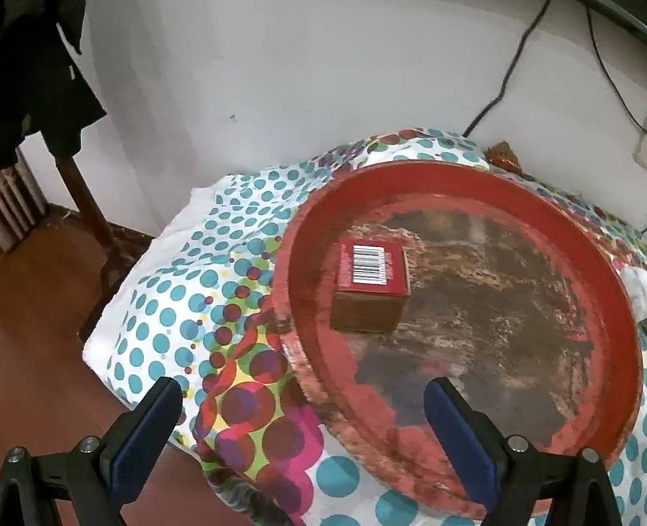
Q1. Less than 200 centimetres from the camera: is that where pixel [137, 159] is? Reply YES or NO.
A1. YES

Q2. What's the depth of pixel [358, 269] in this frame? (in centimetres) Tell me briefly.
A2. The z-distance from the camera to pixel [358, 269] is 18.3 centimetres.

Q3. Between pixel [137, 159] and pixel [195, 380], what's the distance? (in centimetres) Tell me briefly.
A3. Measured point to point, pixel [137, 159] and pixel [195, 380] are 79.0 centimetres apart.

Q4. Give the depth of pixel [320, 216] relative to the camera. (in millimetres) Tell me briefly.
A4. Measured from the camera, pixel [320, 216] is 255 millimetres away.

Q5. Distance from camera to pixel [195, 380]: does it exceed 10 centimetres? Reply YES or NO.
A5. YES

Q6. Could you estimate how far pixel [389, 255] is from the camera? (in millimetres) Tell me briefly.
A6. Looking through the camera, pixel [389, 255] is about 191 millimetres away.

